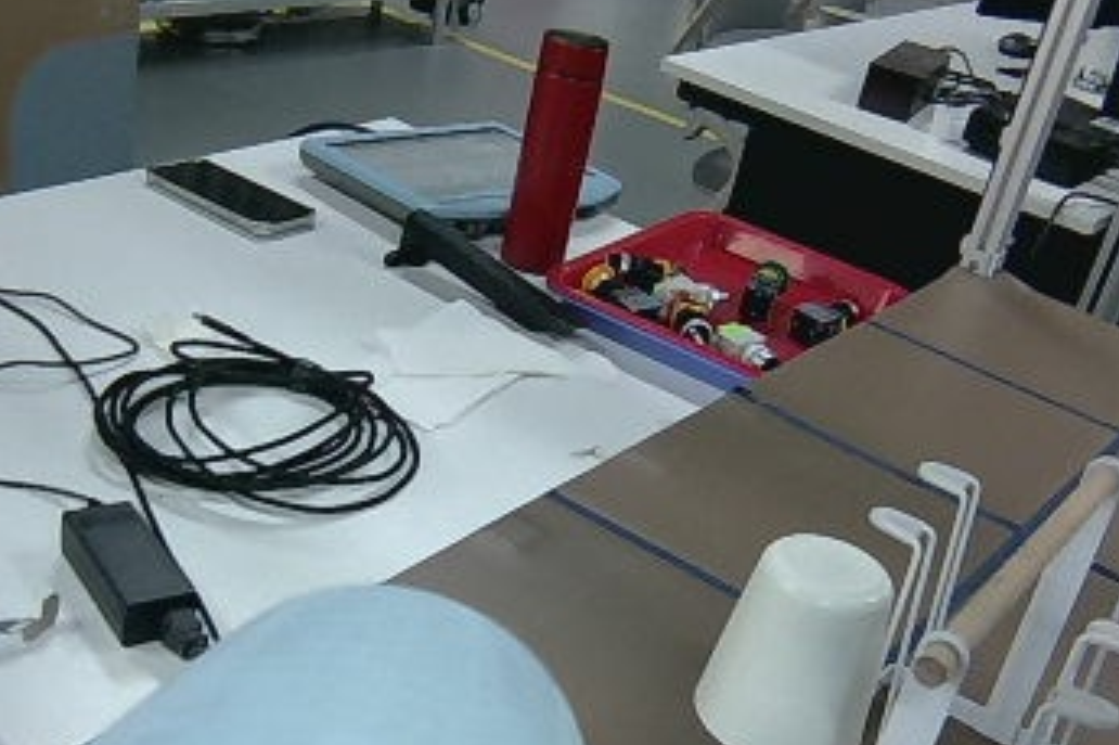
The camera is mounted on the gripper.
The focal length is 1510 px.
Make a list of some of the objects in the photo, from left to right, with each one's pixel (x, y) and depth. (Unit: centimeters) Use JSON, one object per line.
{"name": "black power adapter", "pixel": [138, 587], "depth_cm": 87.5}
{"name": "smartphone", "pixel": [258, 209], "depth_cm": 143.2}
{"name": "coiled black cable", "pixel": [359, 453], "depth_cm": 109.5}
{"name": "red bottle", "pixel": [570, 66], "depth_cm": 135.8}
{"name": "red plastic tray", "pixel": [720, 248], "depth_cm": 152.3}
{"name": "black power adapter", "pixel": [899, 82], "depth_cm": 216.2}

